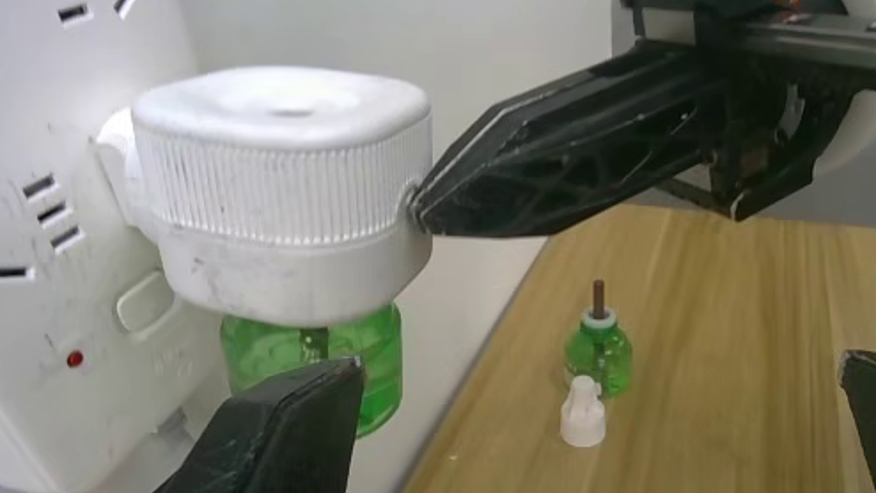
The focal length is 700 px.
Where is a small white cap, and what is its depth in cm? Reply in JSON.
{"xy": [584, 415], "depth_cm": 40.1}
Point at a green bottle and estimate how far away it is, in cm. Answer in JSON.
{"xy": [378, 369], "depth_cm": 16.6}
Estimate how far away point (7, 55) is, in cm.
13.5
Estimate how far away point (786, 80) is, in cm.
14.7
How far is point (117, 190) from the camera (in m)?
0.156
